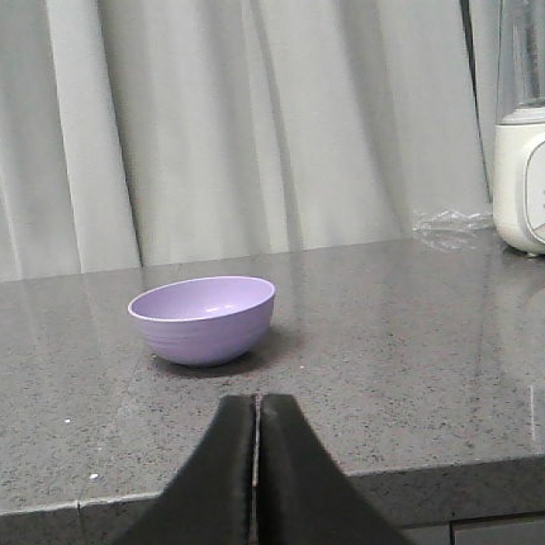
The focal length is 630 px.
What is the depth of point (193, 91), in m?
0.949
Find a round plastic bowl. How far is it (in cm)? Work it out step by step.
Position in the image: (199, 322)
Edges: (136, 321), (269, 321)
Size in pixels = 269 - 136 = 133 px
True size ≈ 11.3 cm
Distance = focal length * true size / size in pixels = 630 * 11.3 / 133 = 53.5 cm
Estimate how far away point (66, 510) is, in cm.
37.7
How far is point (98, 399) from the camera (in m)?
0.518
